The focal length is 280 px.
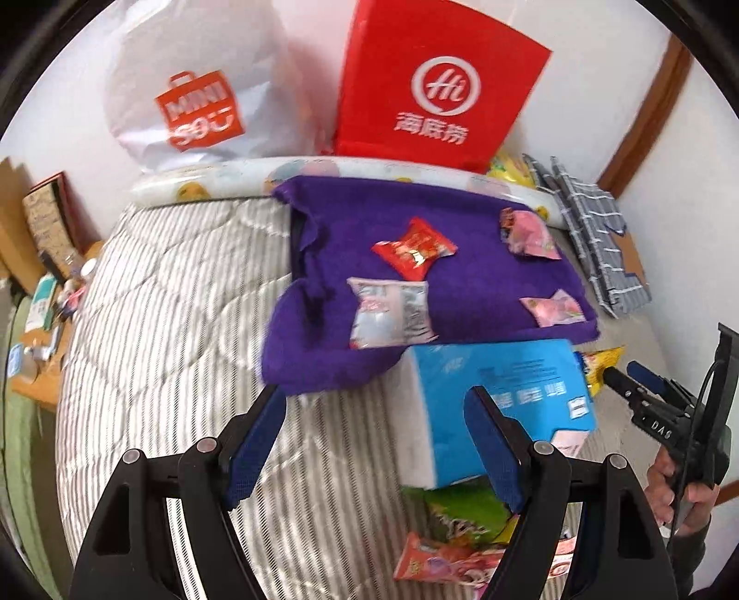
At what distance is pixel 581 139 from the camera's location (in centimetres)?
42.8

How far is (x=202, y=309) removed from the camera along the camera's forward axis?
210 mm

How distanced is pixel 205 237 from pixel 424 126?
0.294 meters

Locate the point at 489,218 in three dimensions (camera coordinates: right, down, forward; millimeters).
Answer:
(157, -133, 353)

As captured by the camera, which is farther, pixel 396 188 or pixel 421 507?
pixel 396 188

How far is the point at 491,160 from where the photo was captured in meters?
0.359

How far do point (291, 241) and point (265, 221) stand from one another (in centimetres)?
8.2

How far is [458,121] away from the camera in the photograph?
0.969ft

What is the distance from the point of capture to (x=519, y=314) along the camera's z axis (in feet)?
0.904

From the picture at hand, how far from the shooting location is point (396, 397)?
193mm

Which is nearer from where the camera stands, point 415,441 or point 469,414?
point 469,414

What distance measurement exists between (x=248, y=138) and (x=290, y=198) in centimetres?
9.9

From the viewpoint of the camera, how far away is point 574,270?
29.8cm

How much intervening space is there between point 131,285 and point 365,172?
0.908 feet

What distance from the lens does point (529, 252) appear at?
28.5 centimetres

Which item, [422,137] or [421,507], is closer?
[421,507]

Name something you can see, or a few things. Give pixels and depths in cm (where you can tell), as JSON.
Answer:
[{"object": "small pink packet", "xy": [554, 307], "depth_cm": 25.8}, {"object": "blue tissue pack", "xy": [499, 397]}, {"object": "red packet", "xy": [414, 249], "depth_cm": 26.3}, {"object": "cluttered side table", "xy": [42, 300]}, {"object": "white packet", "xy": [390, 314], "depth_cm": 21.6}, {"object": "purple towel", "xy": [467, 296], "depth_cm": 27.4}]

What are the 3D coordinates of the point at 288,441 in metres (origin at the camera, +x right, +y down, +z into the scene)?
(-0.059, 0.086, 0.175)
